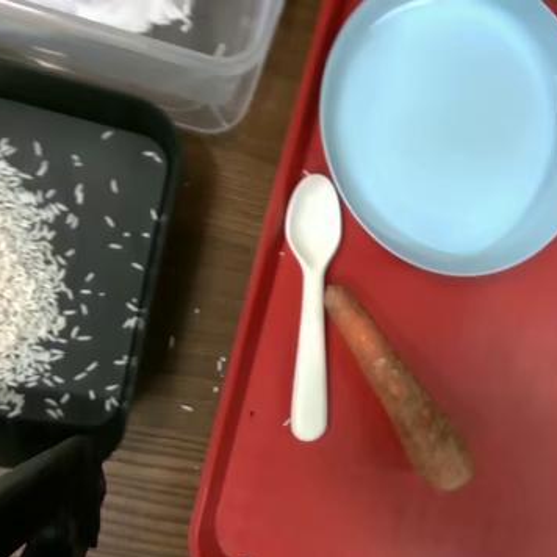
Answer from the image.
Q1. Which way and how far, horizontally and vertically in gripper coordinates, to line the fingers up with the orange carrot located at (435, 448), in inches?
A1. right 2.0, then down 5.9

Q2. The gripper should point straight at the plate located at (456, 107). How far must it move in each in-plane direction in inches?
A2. right 2.6, then up 1.2

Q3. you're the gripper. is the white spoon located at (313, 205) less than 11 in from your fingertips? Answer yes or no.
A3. Yes.

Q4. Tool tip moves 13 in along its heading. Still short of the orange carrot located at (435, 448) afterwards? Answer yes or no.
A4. No.

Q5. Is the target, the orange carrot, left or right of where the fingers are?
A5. right

